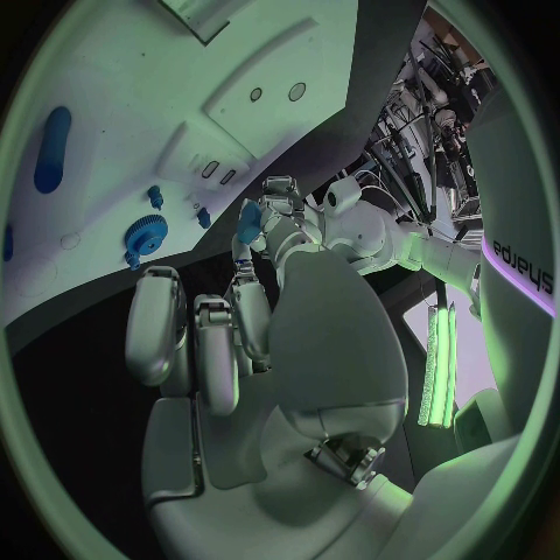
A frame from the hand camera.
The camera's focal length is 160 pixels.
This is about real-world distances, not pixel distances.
The distance separating point (x=253, y=155) and point (x=407, y=302) is roughly 285.5 centimetres.
The extra depth of point (x=253, y=177) over point (x=253, y=155) is 6.6 centimetres.
Looking through the camera, point (x=218, y=195) is about 22.7 centimetres away.
